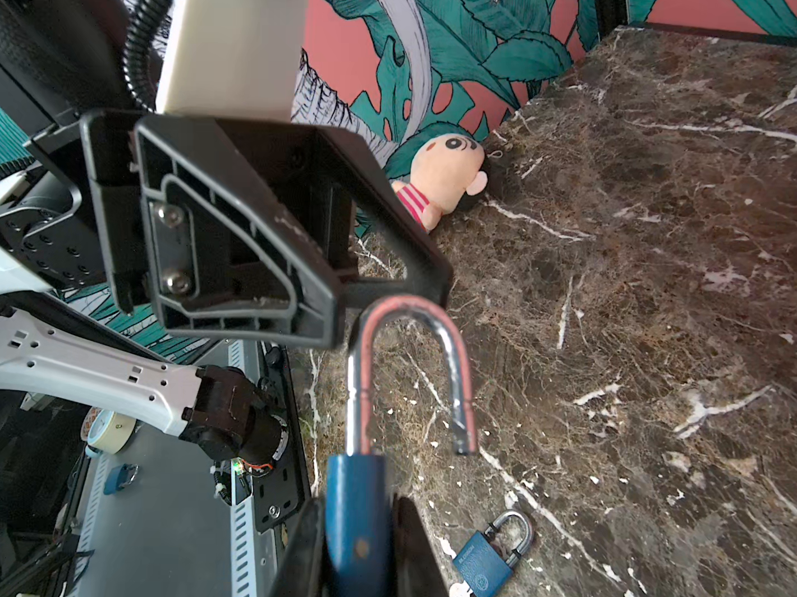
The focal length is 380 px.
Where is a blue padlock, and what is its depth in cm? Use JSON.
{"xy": [483, 569], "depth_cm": 31.0}
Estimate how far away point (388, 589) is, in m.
0.066
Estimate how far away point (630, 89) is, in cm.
50.7
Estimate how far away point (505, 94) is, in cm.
65.9
